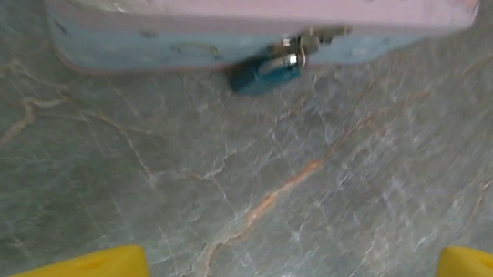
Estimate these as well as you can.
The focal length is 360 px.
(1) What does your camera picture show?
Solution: It shows a pink and light blue case with a padlock at its latch, resting on a veined grey surface between your yellow gripper tips and the top of the view.
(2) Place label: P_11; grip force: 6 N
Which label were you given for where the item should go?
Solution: The place label is P_11.
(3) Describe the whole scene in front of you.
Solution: A pink and light blue case sits at the top of the view on a grey, marbled surface, with a blue padlock hanging at its latch. The surface has pale and orange-brown veins running across it. Two yellow gripper tips show at the bottom corners.
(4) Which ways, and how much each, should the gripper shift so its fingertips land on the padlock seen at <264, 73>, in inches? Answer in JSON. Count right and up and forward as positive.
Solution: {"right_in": -0.5, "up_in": 1.0, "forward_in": 3.2}
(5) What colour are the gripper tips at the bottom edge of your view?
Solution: They are yellow.
